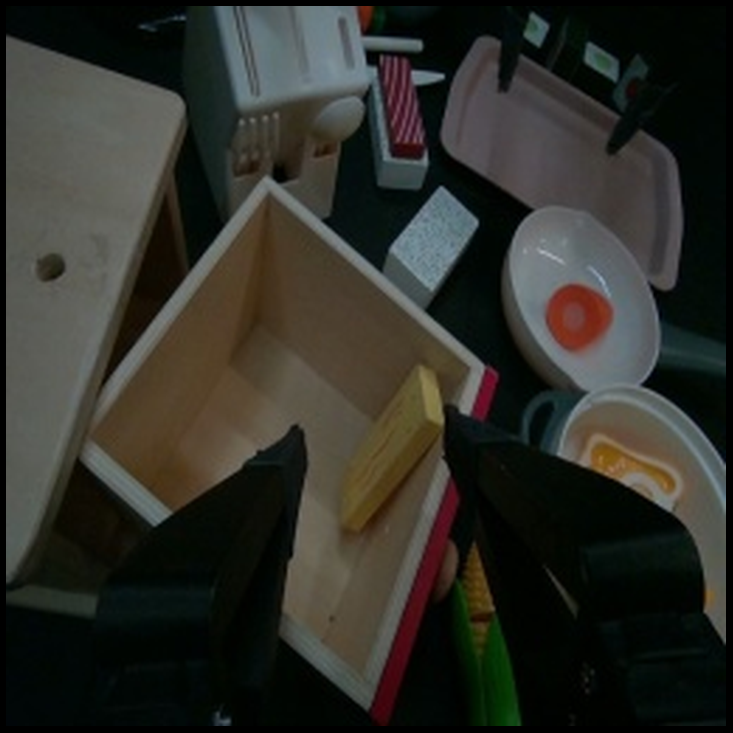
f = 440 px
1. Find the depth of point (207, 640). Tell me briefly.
I'd estimate 0.069 meters.
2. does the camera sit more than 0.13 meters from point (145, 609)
No.
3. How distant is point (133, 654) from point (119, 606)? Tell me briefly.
Estimated: 0.006 meters.
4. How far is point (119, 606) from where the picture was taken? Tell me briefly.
It's 0.070 meters away.
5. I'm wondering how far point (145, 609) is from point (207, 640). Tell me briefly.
They're about 0.011 meters apart.
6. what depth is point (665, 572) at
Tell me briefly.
Maybe 0.072 meters.
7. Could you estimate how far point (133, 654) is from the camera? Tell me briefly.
0.069 meters or so.
